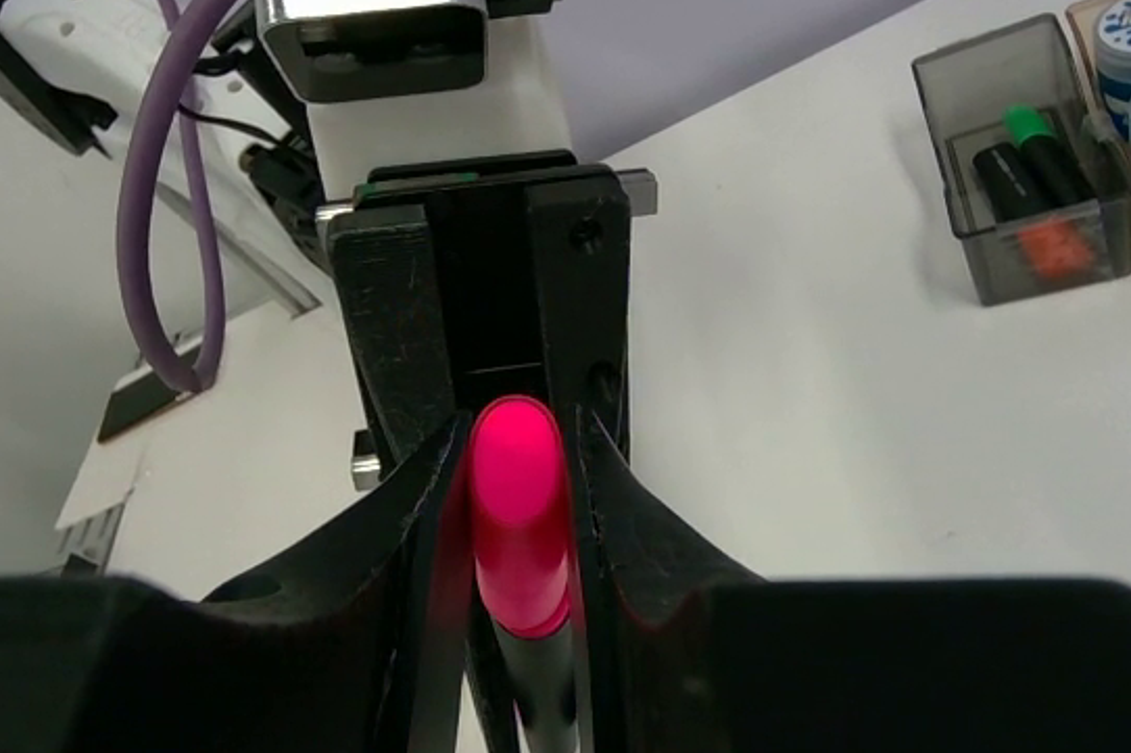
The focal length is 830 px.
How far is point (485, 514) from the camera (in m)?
0.123
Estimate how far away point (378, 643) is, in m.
0.063
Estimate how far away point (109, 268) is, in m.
0.893
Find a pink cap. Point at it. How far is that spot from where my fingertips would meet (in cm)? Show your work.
Where the fingertips would meet: at (521, 428), depth ≈ 14.9 cm
Pink cap: at (516, 455), depth ≈ 12.6 cm
Forward = object depth - fingertip depth = 12.6 - 14.9 = -2.3 cm
Right of the fingertips ≈ 0.0 cm
Down from the fingertips ≈ 0.1 cm
Total distance = √(forward² + right² + down²) = √((-2.3)² + 0.0² + 0.1²) = 2.3 cm
